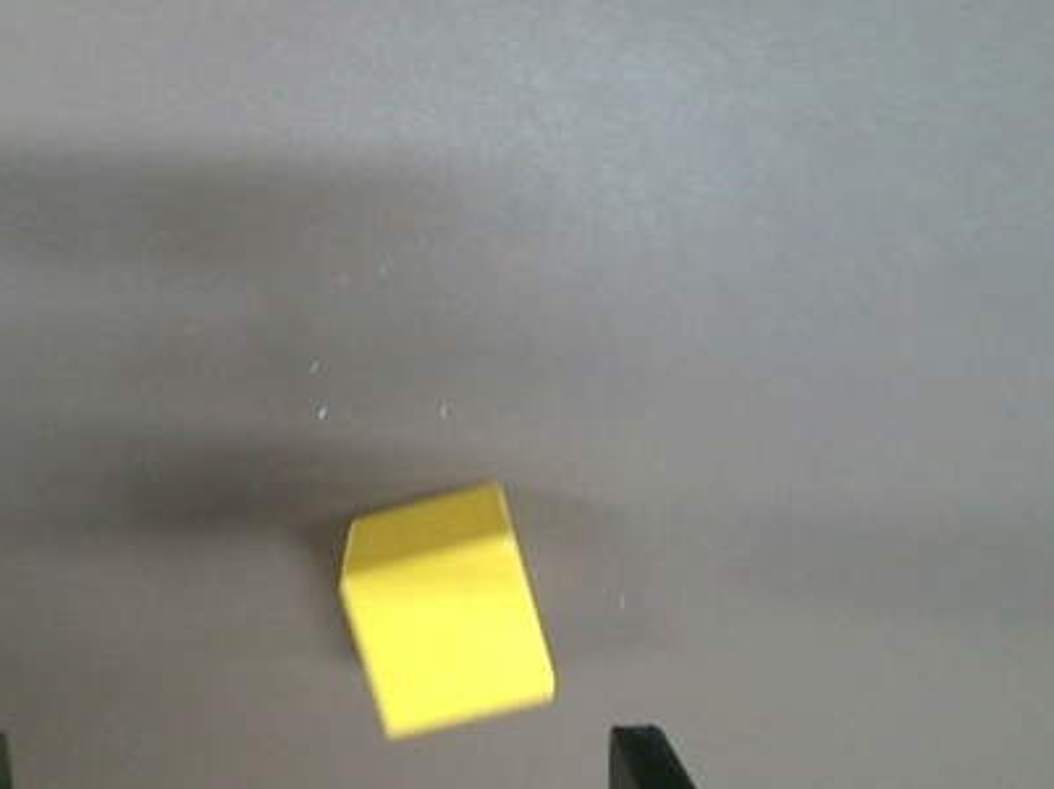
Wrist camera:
I need the width of the block at pixel (439, 601). Roughly is fine.
5 cm.
What distance separates the block at pixel (439, 601) from the camera?
(1) 19 cm (2) 28 cm
2
